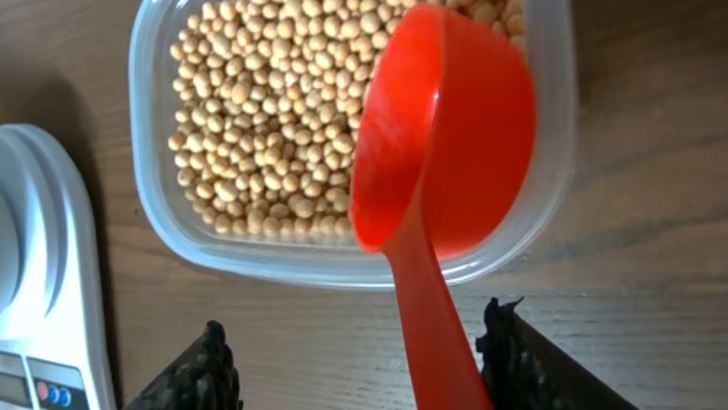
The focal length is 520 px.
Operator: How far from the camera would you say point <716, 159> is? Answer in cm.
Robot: 17.4
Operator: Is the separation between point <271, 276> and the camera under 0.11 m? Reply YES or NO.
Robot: NO
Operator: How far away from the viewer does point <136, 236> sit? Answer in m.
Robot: 0.319
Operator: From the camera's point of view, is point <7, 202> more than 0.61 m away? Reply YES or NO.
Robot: NO
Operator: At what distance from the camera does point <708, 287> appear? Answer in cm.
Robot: 17.8
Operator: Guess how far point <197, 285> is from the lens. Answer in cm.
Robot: 29.7
